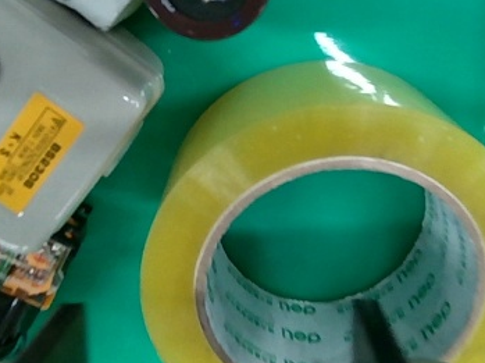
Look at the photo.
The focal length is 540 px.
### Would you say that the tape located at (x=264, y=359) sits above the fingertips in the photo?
No.

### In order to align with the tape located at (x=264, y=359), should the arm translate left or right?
Right.

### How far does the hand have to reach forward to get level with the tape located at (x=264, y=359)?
Approx. 0.5 cm.

